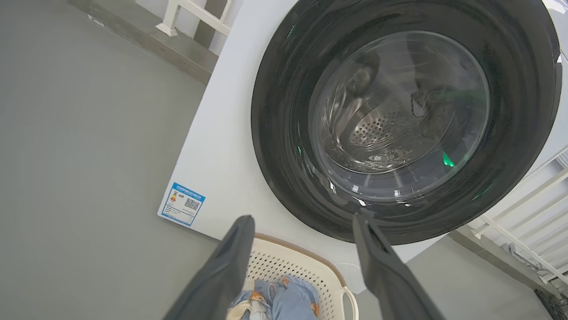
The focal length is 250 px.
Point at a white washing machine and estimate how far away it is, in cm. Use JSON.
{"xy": [380, 103], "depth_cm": 44.1}
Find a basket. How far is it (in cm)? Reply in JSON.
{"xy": [281, 260], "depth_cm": 57.1}
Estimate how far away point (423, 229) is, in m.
0.505
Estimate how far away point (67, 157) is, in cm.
52.4
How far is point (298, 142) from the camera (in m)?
0.426
